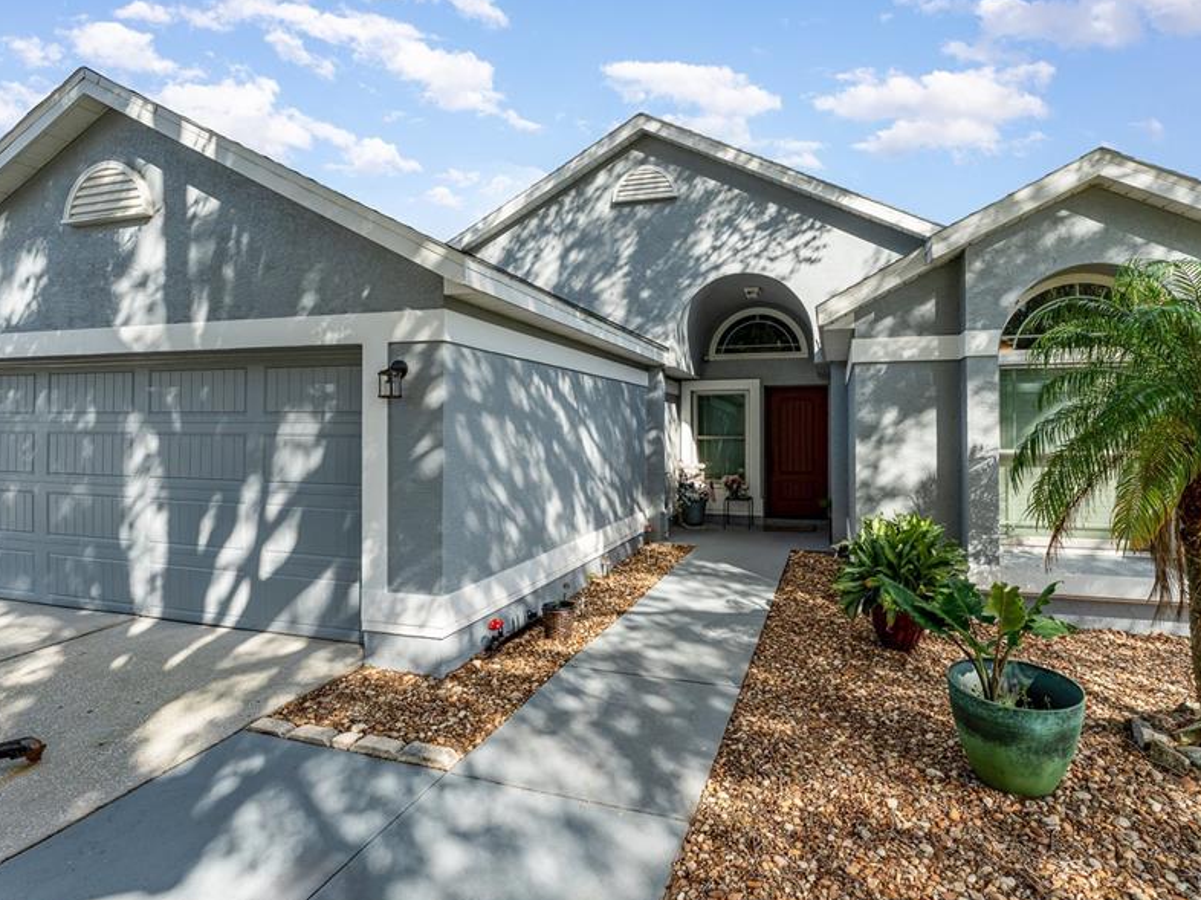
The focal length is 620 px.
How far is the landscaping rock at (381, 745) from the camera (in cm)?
380.2
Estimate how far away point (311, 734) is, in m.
3.948
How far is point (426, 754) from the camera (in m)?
3.719
